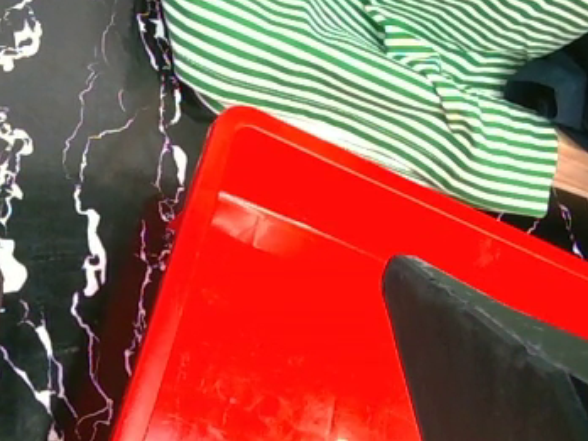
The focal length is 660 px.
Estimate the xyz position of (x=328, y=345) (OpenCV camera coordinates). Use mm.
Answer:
(21, 78, 427)

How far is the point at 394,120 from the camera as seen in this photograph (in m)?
0.48

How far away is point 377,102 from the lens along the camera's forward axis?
0.47 meters

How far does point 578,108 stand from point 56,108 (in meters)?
0.35

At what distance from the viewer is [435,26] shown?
47.3 centimetres

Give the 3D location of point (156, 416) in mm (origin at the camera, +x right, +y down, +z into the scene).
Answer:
(-77, 108, 363)

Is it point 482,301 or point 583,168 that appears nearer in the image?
point 482,301

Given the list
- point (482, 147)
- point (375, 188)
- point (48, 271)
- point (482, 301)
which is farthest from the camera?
point (482, 147)

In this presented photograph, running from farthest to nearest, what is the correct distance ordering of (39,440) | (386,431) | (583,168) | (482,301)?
1. (583,168)
2. (386,431)
3. (39,440)
4. (482,301)

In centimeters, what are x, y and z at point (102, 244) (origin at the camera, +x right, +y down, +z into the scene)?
(-11.4, 1.4, 38.1)

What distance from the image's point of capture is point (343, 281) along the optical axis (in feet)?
1.47

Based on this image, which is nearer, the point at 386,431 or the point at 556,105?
the point at 386,431

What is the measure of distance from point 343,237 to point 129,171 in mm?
149

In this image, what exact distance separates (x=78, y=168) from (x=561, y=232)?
0.39m

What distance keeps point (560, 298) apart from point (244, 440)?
237mm

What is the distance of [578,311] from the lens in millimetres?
484

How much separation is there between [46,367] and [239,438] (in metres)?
0.12

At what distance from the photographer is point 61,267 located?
14.39 inches

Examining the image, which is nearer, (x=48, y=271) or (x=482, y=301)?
(x=482, y=301)

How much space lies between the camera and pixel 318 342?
0.42 metres

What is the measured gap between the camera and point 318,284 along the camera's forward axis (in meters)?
0.44

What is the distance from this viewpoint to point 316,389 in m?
0.41

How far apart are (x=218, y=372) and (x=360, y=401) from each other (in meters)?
0.10
